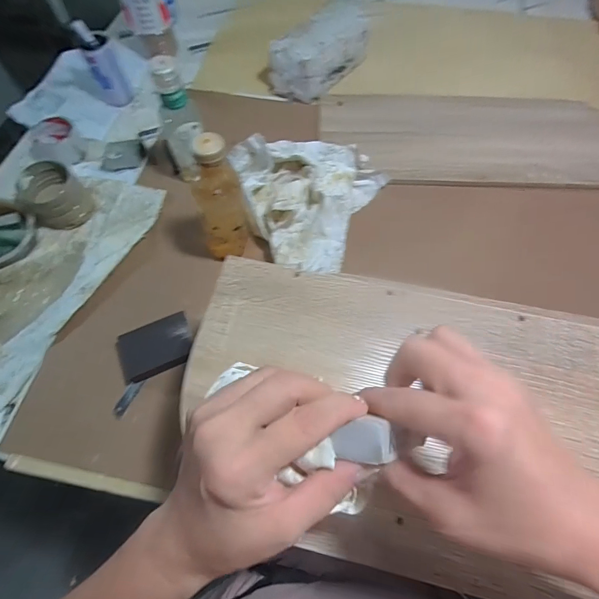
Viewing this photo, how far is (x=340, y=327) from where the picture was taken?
0.36 m

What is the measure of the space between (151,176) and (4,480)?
128.9cm

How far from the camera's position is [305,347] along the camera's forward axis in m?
0.35

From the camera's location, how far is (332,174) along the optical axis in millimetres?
586

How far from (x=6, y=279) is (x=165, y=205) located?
280mm

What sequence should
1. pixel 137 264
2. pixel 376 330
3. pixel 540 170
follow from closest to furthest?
1. pixel 376 330
2. pixel 137 264
3. pixel 540 170

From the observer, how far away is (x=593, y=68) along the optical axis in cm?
79.4

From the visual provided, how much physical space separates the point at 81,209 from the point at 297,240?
0.40 m

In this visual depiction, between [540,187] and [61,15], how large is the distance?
158.6 cm

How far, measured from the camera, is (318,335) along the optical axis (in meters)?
0.35

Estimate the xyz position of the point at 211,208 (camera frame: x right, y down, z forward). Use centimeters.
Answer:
(-11.9, -12.3, 50.1)

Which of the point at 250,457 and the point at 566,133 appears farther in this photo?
the point at 566,133

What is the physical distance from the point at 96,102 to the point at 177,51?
9.04 inches

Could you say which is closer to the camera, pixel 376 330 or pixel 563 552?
pixel 563 552

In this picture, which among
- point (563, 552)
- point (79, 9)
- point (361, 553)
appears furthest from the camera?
point (79, 9)

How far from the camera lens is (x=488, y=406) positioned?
0.554ft

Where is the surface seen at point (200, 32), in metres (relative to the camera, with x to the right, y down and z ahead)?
(-0.260, -0.701, 0.971)

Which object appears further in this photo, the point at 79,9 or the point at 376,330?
the point at 79,9

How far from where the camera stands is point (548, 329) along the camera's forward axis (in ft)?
1.16

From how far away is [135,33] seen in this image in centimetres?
81.9

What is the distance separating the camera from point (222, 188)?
0.48m

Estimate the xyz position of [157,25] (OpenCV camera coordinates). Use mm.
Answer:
(-315, -606, 819)

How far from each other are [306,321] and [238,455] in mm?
198
